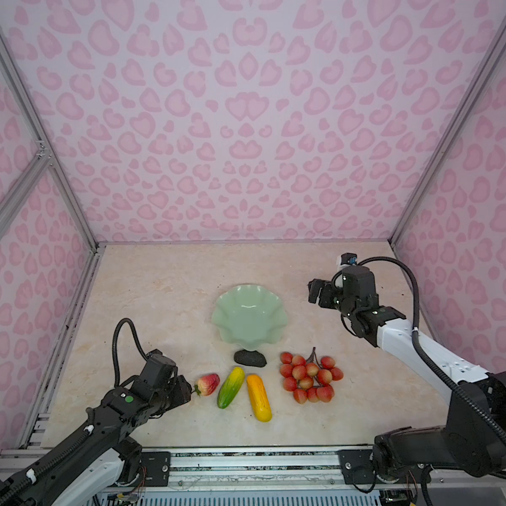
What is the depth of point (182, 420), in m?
0.828
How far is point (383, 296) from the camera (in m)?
1.078
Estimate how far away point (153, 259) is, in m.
1.208
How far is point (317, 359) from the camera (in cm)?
91.6
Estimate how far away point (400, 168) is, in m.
1.036
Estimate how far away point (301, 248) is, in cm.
121.7
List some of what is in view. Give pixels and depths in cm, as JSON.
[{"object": "fake red grape bunch", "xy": [310, 378], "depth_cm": 86.8}]
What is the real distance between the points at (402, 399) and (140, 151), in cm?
104.6
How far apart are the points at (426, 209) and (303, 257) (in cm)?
44.2
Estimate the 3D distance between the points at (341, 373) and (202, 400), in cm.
38.8
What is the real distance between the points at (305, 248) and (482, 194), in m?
0.545
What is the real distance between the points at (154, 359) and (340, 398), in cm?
52.6
